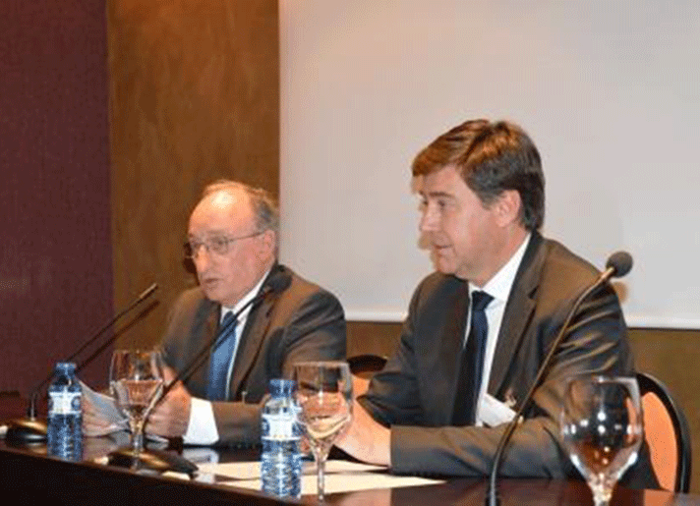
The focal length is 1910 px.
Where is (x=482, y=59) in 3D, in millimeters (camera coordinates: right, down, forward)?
(440, -645, 6356)

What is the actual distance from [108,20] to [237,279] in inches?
138

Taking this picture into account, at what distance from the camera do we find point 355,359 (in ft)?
17.7

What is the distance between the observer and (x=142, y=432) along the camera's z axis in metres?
4.08

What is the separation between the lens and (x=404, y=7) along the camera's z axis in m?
6.77

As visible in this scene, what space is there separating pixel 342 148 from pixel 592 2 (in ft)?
4.97

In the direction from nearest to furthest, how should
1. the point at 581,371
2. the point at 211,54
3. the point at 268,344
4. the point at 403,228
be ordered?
1. the point at 581,371
2. the point at 268,344
3. the point at 403,228
4. the point at 211,54

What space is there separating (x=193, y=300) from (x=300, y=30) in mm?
1857

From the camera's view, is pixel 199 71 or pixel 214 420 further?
pixel 199 71

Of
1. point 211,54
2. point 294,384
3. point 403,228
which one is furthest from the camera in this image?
point 211,54

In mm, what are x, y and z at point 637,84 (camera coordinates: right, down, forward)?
(855, -500, 5677)

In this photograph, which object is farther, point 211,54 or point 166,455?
point 211,54

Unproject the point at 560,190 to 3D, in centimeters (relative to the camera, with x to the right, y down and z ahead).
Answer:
(66, -20, 598)

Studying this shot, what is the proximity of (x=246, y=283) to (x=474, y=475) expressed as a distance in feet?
6.53

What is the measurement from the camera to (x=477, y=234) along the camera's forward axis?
4399mm

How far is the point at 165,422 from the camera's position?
445 centimetres

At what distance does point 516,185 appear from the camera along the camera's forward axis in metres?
4.41

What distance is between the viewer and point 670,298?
5588 millimetres

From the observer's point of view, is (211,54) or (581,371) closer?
(581,371)

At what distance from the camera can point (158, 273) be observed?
8.33 meters

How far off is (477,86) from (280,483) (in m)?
3.34

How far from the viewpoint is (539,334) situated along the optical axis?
4.11 metres

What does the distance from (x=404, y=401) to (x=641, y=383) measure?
642 millimetres
